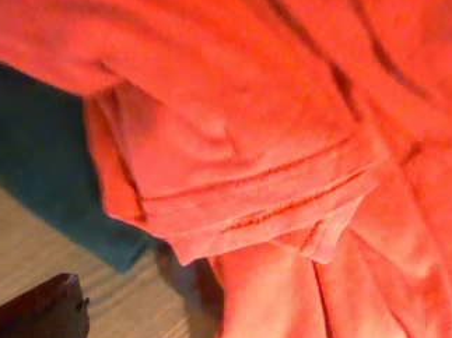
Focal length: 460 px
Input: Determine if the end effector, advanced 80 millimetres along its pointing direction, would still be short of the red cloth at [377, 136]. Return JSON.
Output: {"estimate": true}
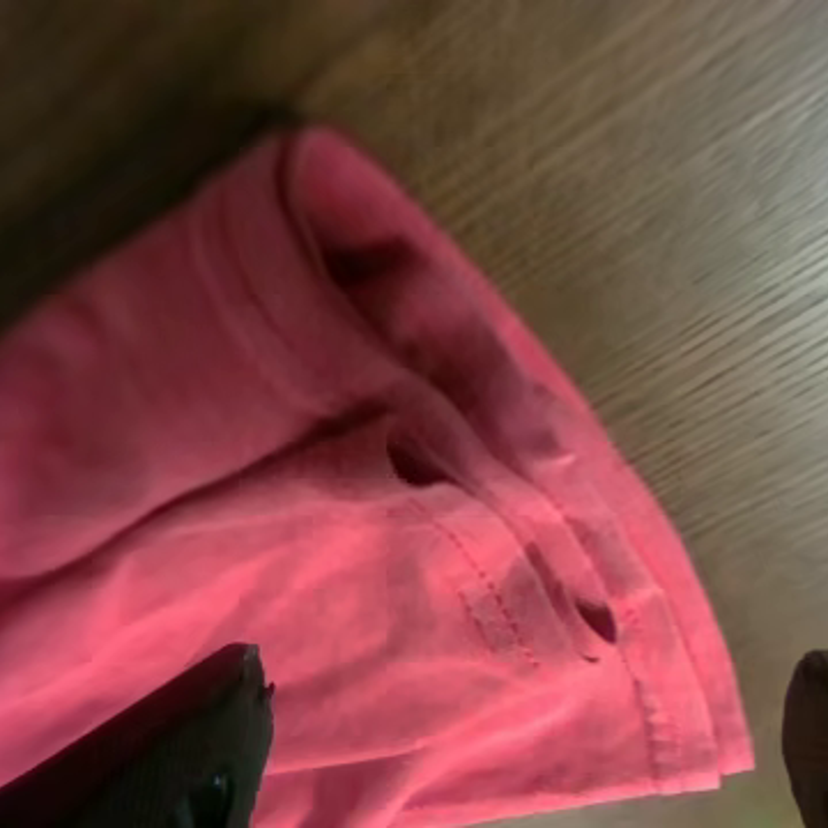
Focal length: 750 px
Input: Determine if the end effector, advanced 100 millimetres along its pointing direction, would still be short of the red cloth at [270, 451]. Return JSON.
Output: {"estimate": false}
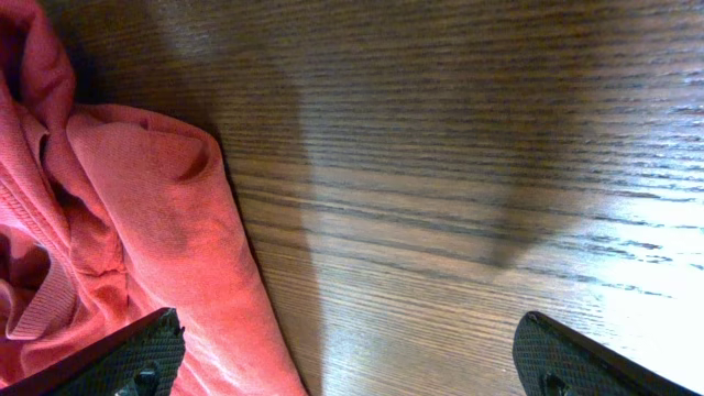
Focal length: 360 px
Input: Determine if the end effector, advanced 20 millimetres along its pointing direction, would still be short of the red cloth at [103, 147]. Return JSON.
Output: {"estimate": true}
